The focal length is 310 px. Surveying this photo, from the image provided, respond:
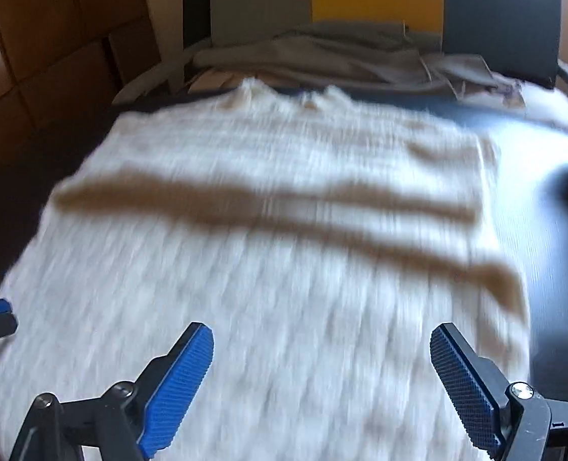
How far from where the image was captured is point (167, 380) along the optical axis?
0.079m

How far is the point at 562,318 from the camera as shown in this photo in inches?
5.30

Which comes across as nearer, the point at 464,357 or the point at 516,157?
the point at 464,357

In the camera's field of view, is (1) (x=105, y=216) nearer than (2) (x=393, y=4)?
Yes

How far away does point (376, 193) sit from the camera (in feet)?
0.642

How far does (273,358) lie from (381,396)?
59 millimetres

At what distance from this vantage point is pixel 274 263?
19.0cm

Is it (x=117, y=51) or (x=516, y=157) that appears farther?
(x=117, y=51)

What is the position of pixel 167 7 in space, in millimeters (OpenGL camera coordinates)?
(-576, 1030, -1086)

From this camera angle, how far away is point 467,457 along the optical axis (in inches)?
3.60

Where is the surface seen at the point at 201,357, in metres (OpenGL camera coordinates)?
(-0.032, -0.047, -0.107)

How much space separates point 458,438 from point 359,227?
13.4 centimetres

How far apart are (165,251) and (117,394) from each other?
0.153 meters

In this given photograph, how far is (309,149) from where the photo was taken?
252 mm

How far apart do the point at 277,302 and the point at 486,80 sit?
69.2 cm

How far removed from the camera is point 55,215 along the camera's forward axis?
0.278 m

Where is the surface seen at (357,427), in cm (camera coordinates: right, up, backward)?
(3.1, -9.1, -11.9)

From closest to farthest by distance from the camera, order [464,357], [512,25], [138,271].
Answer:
[464,357]
[138,271]
[512,25]

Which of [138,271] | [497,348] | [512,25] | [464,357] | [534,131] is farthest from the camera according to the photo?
[512,25]

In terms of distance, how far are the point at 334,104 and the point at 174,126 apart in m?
0.185

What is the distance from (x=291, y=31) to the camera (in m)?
0.767

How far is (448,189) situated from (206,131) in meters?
0.237

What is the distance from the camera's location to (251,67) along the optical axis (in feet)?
2.366
